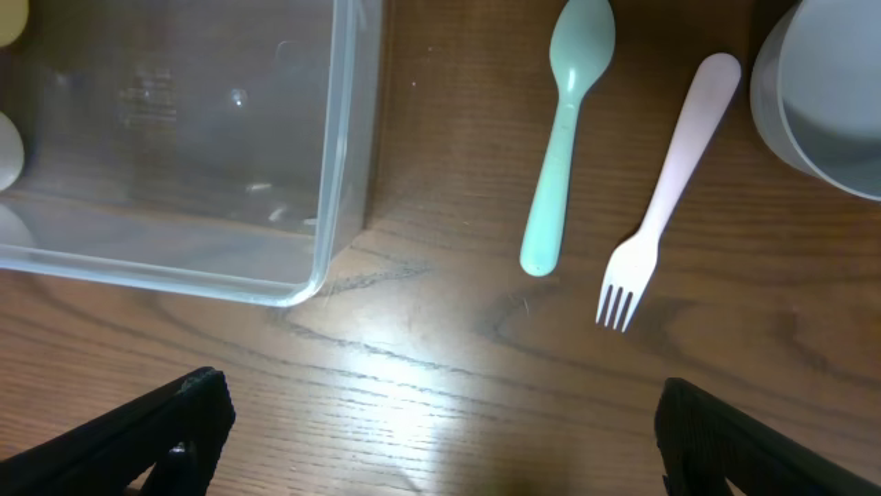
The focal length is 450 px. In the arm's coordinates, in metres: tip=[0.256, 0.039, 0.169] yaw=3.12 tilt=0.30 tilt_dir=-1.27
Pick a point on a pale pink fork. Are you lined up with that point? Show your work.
Pale pink fork: at (661, 207)
Where the gripper would land: (466, 259)
Offset right in the image ≈ 0.109 m
Offset up in the image ≈ 0.033 m
Image right, in the arm's axes = (cos(yaw), sin(yaw)) = (cos(3.12), sin(3.12)) = (-1.000, 0.022)
Image up, in the arm's axes = (-sin(yaw), cos(yaw)) = (-0.022, -1.000)
Move = offset right × image right + offset up × image up = 0.109 × (-1.000, 0.022) + 0.033 × (-0.022, -1.000) = (-0.110, -0.031) m
Goal = tip + move = (0.256, 0.039) + (-0.110, -0.031) = (0.146, 0.008) m
Length of the move = √((-0.110)² + (-0.031)²) = 0.114 m
Lined up (within 0.02 m)? 0.114 ≥ 0.02, so no
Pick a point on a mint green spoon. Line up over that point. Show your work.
Mint green spoon: at (565, 138)
Where the gripper would land: (466, 259)
Offset right in the image ≈ 0.055 m
Offset up in the image ≈ 0.071 m
Image right, in the arm's axes = (cos(yaw), sin(yaw)) = (cos(3.12), sin(3.12)) = (-1.000, 0.022)
Image up, in the arm's axes = (-sin(yaw), cos(yaw)) = (-0.022, -1.000)
Move = offset right × image right + offset up × image up = 0.055 × (-1.000, 0.022) + 0.071 × (-0.022, -1.000) = (-0.057, -0.070) m
Goal = tip + move = (0.256, 0.039) + (-0.057, -0.070) = (0.199, -0.031) m
Length of the move = √((-0.057)² + (-0.070)²) = 0.090 m
Already lined up (within 0.02 m)? 0.090 ≥ 0.02, so no
